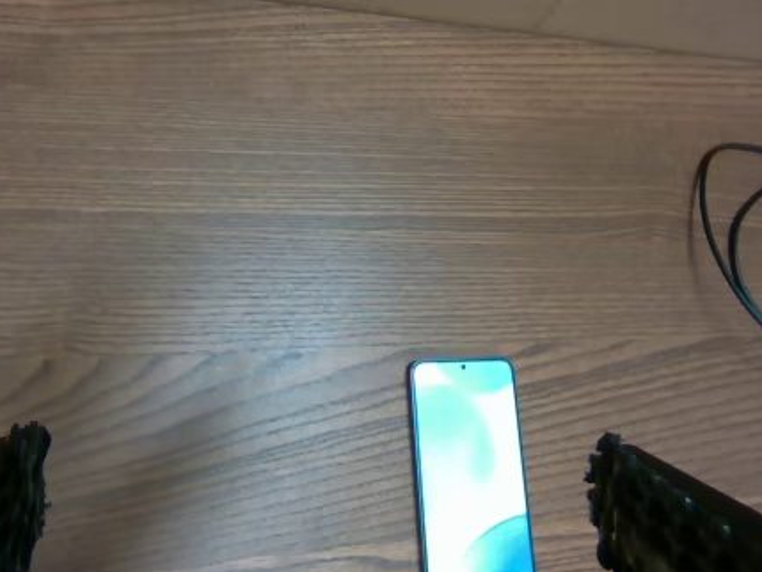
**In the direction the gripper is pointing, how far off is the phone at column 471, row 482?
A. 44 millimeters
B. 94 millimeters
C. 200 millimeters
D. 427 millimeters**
C. 200 millimeters

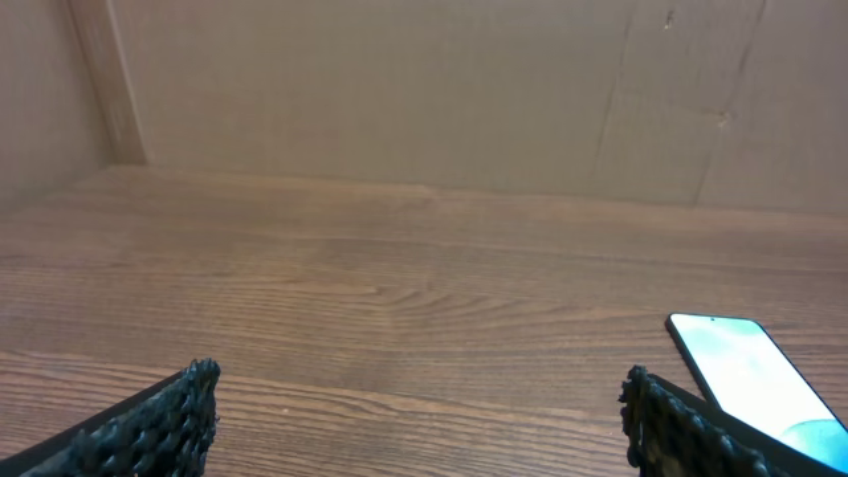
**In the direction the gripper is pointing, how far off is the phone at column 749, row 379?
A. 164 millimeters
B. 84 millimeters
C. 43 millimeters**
A. 164 millimeters

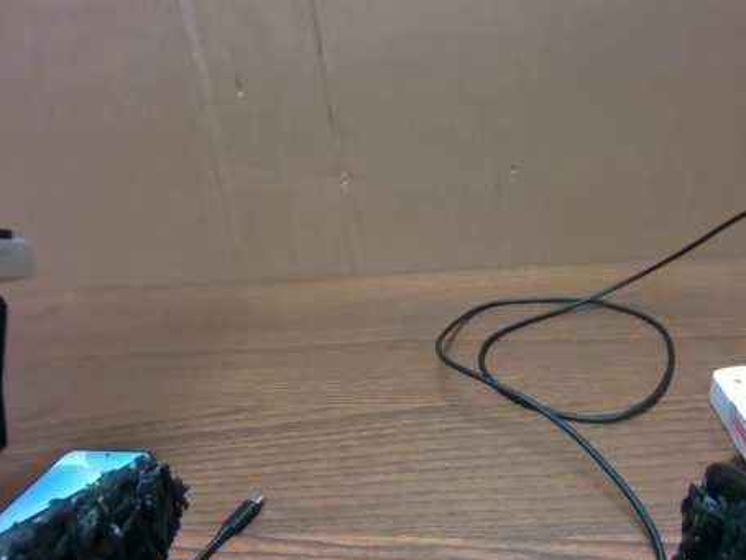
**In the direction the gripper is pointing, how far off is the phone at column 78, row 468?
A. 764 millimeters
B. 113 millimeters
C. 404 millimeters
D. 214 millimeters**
D. 214 millimeters

